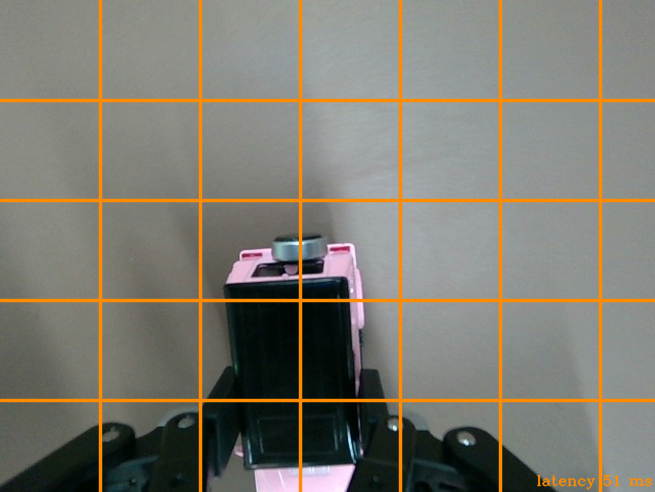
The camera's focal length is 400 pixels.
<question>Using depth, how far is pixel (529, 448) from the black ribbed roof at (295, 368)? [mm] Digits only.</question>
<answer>165</answer>
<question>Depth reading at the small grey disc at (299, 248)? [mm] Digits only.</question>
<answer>143</answer>
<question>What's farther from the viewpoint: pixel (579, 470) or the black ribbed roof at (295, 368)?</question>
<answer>pixel (579, 470)</answer>
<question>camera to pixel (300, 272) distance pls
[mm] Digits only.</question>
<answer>143</answer>
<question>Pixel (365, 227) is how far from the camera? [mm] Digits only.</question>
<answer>201</answer>
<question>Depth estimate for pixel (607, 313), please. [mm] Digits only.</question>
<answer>211</answer>
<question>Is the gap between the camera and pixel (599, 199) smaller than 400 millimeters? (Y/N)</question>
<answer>Y</answer>
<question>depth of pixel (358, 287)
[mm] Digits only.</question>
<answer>193</answer>
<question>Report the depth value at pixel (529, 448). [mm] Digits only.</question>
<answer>219</answer>
